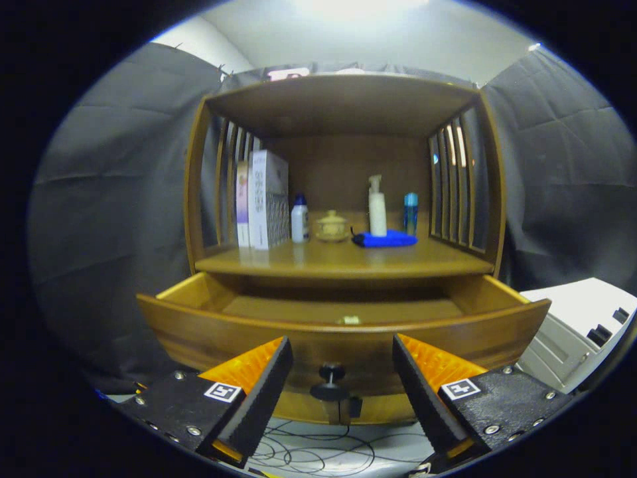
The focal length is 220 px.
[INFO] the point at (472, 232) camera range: 359 millimeters
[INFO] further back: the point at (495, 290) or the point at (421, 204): the point at (421, 204)
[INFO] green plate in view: nope
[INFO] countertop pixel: (334, 259)
